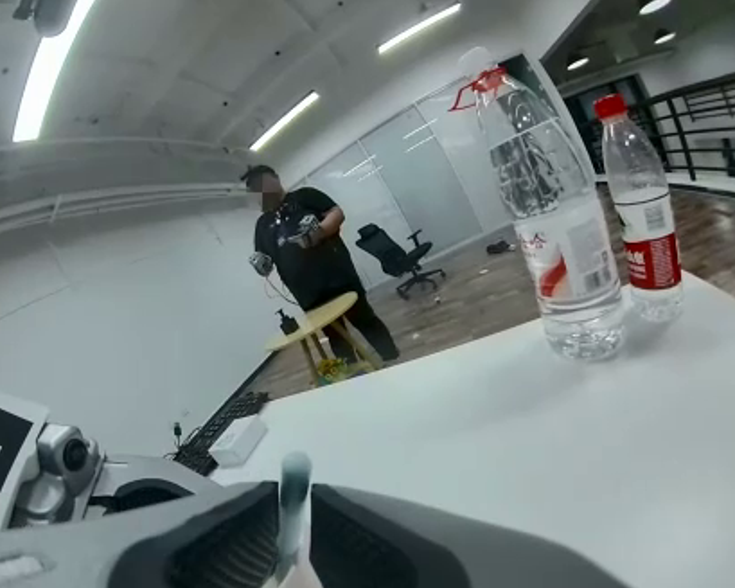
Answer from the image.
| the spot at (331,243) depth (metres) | 1.615 |
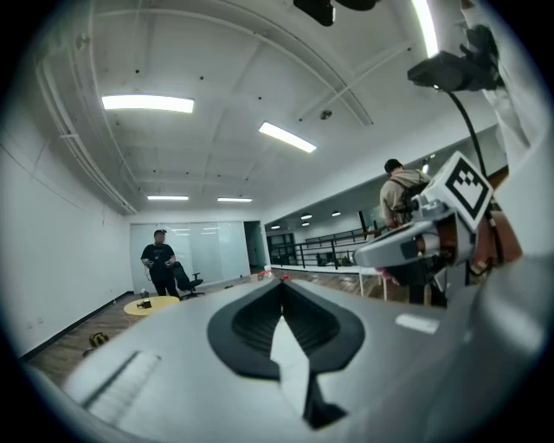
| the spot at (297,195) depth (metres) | 4.483 |
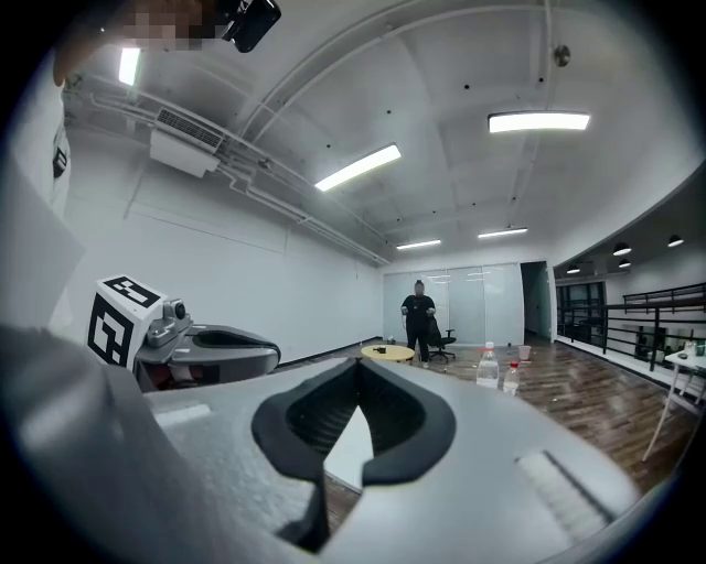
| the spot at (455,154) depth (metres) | 2.313 |
